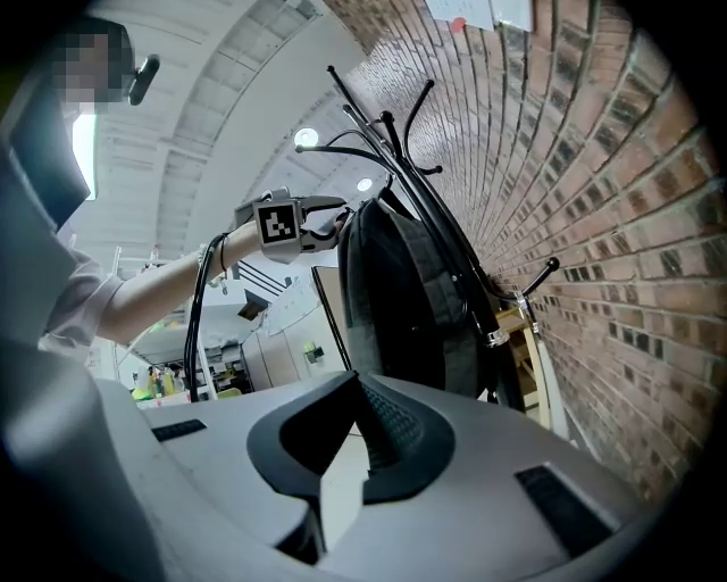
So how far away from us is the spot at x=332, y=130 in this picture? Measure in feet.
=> 10.4
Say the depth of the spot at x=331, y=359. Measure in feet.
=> 5.0
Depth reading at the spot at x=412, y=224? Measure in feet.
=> 1.0
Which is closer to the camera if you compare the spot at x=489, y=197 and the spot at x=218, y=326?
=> spot at x=489, y=197
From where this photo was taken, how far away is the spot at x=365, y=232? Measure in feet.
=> 0.9
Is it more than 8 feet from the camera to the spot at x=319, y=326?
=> Nope.
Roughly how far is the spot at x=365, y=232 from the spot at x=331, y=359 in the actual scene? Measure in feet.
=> 4.9
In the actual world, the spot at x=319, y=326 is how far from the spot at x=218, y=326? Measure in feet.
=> 10.5
